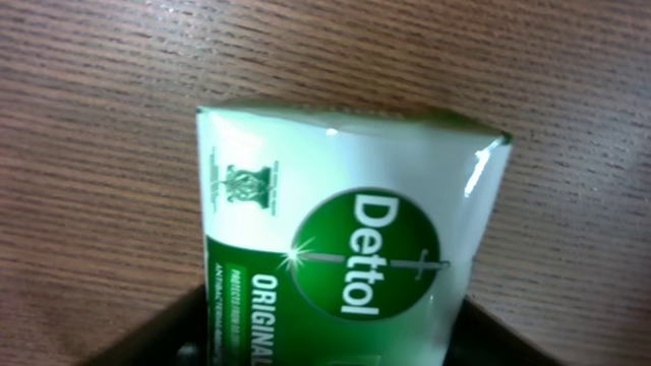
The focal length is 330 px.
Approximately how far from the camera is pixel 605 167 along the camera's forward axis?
8.5 cm

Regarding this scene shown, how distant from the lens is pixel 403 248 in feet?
0.19

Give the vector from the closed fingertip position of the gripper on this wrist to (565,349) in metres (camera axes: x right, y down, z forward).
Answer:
(0.078, 0.019, 0.009)

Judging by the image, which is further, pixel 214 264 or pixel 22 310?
pixel 22 310

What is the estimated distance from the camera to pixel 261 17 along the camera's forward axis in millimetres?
73

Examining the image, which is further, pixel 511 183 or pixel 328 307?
pixel 511 183

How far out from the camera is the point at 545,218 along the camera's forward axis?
89mm

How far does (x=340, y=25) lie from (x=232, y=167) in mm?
42

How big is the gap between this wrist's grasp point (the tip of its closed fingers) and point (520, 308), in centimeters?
6.0

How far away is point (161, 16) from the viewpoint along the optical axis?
7.3 centimetres

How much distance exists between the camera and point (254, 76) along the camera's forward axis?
0.255 ft

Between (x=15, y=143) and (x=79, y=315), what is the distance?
0.176 ft

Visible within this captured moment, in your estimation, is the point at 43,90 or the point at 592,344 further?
the point at 592,344

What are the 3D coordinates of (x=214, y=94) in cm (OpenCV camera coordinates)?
(-2.7, -2.1, 7.9)

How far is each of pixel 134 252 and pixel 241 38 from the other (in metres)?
0.07

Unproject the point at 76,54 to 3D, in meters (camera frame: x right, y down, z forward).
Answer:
(-0.058, -0.030, 0.076)

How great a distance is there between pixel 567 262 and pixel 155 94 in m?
0.12

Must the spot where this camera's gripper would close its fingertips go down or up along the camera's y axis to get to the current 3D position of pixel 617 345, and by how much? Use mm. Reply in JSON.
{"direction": "down", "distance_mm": 18}

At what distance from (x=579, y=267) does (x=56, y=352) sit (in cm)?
16.3

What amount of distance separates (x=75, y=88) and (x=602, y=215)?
14.0 centimetres

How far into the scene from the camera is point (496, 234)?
9.1cm

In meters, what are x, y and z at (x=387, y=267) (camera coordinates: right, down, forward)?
(0.011, 0.015, 0.060)

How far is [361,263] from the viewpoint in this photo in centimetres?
6.0

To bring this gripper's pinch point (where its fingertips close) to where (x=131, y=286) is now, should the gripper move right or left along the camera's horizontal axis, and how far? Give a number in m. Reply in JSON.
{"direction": "left", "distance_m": 0.056}

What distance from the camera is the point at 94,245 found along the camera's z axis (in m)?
0.09
